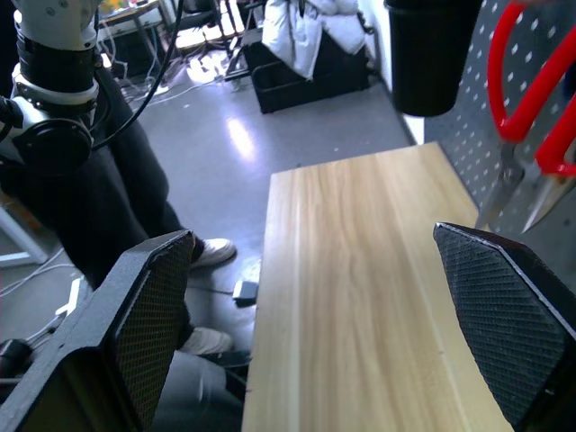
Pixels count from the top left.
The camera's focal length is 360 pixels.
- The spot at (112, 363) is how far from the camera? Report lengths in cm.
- 6 cm
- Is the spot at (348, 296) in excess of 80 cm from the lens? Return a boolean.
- False
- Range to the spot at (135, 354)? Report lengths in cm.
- 6 cm
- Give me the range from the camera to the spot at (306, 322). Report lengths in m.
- 0.39 m
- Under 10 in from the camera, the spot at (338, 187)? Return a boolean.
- False
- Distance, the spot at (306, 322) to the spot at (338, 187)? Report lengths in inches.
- 10 in
